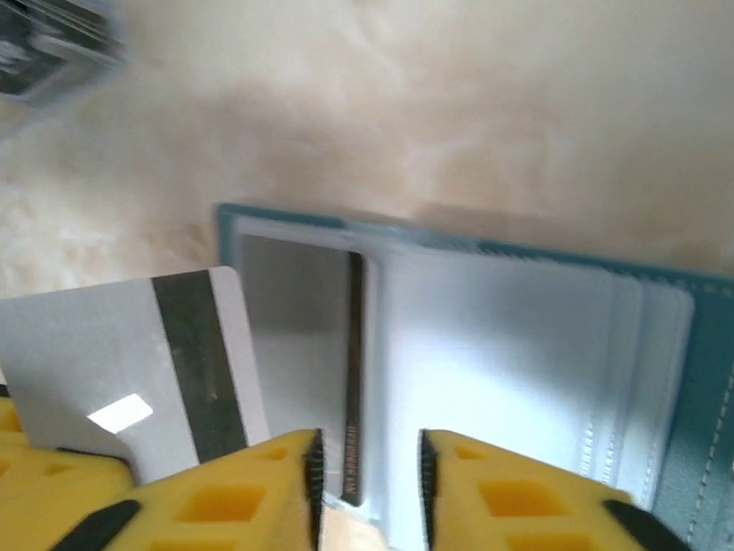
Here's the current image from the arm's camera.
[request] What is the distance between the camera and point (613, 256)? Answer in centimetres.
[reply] ~10.0 centimetres
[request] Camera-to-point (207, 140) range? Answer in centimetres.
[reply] ~17.6 centimetres
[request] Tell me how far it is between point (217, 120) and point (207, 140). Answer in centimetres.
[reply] ~1.0 centimetres
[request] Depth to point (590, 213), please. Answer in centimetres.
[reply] ~10.1 centimetres
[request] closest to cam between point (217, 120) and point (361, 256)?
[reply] point (361, 256)
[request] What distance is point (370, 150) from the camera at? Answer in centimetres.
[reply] ~13.2 centimetres
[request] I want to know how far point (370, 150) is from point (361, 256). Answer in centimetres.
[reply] ~3.0 centimetres
